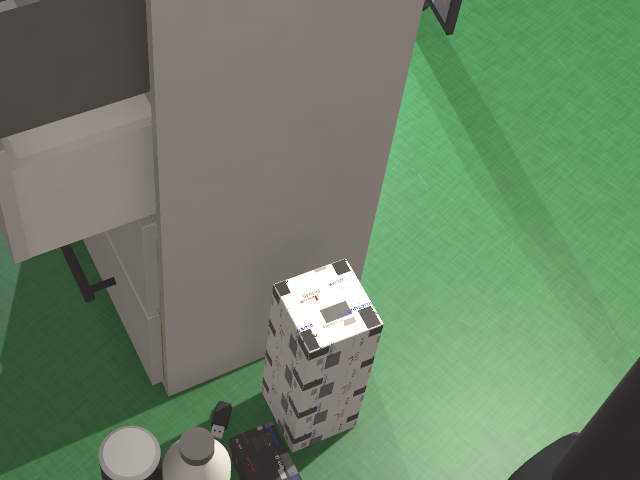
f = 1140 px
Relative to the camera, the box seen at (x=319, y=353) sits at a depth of 97.0 centimetres.
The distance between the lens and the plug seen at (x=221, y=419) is 113.7 centimetres.
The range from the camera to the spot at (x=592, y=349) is 123.3 centimetres.
